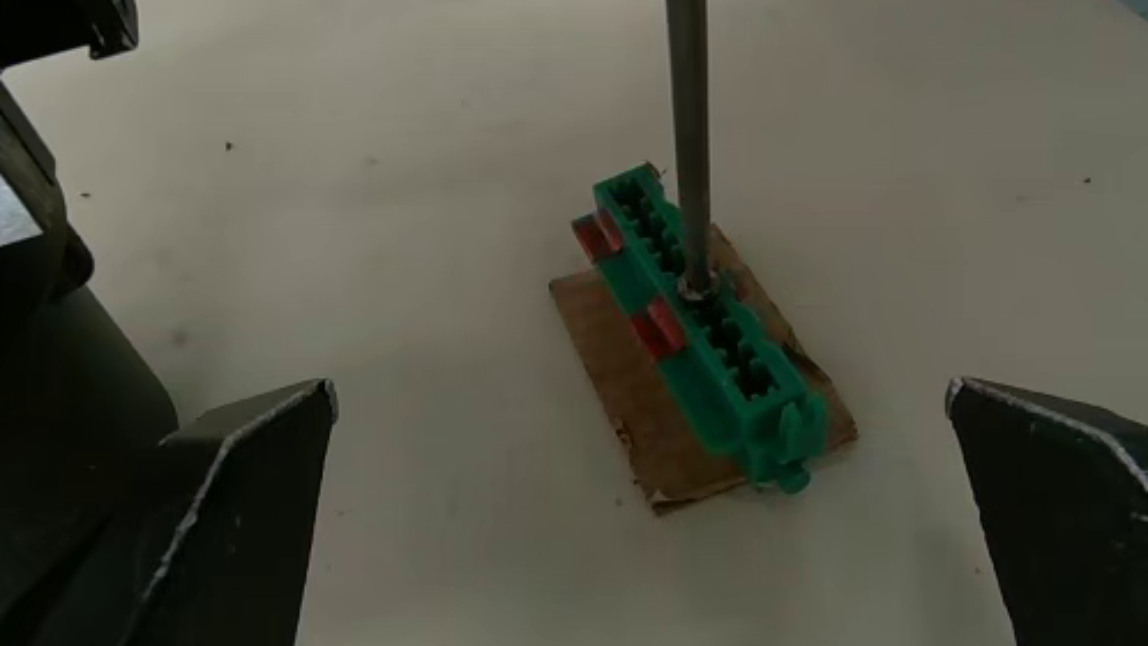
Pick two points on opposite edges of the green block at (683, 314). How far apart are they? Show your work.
True size ~ 4.8 cm
Edge pixels: (595, 195), (806, 481)
Size in pixels = sqrt((806 - 595)**2 + (481 - 195)**2) = 355 px
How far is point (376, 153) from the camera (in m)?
0.166
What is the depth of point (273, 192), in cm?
16.3
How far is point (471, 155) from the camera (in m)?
0.162
